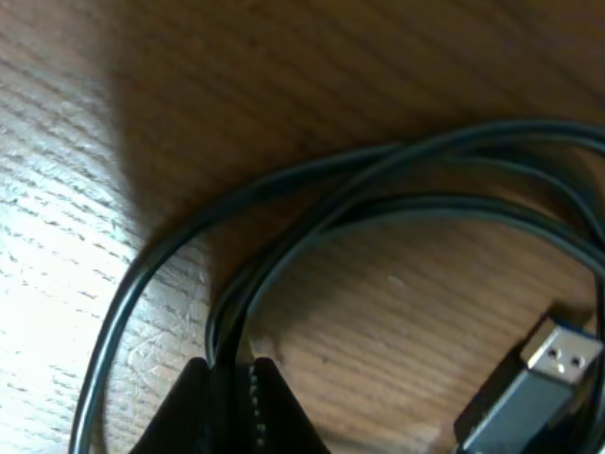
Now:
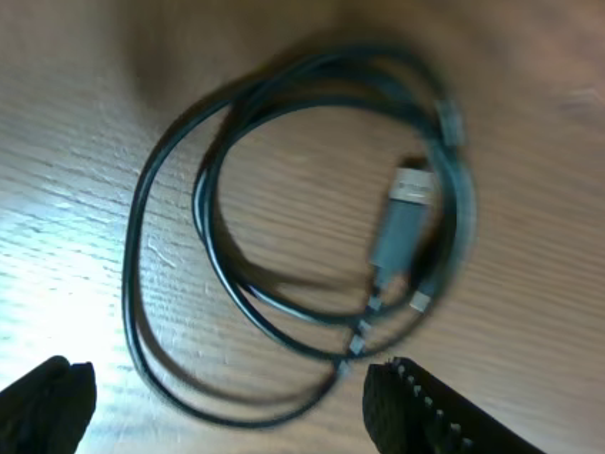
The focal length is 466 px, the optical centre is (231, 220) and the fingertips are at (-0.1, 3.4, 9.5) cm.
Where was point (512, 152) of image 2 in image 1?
out of view
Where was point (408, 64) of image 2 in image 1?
out of view
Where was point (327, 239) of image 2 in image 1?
[405, 396]
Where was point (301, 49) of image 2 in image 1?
[459, 111]
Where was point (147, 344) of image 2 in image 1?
out of view
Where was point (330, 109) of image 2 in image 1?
[471, 217]
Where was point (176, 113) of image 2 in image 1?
[204, 170]
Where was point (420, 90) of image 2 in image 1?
out of view
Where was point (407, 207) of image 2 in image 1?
[540, 382]
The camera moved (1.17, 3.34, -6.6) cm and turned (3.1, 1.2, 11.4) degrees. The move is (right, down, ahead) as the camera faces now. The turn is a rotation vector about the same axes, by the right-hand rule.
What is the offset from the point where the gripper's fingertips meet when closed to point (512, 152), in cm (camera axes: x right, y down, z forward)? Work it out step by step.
In image 1: out of view, so can't triangulate
Depth ~ 17.7 cm
Right of the camera = (x - centre x) * depth / focal length = (512 - 231) * 17.7 / 466 = 10.7 cm
Down from the camera = (y - centre y) * depth / focal length = (152 - 220) * 17.7 / 466 = -2.6 cm
From the fingertips = (right, down, depth) - fingertips = (10.7, -2.6, 17.7) - (-0.1, 3.4, 9.5) = (10.8, -6.0, 8.2) cm
Between the fingers? no
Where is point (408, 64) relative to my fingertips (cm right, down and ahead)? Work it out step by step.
In image 1: out of view, so can't triangulate
Depth ~ 15.9 cm
Right of the camera = (x - centre x) * depth / focal length = (408 - 231) * 15.9 / 466 = 6.0 cm
Down from the camera = (y - centre y) * depth / focal length = (64 - 220) * 15.9 / 466 = -5.3 cm
From the fingertips = (right, down, depth) - fingertips = (6.0, -5.3, 15.9) - (-0.1, 3.4, 9.5) = (6.1, -8.7, 6.4) cm
Between the fingers? no
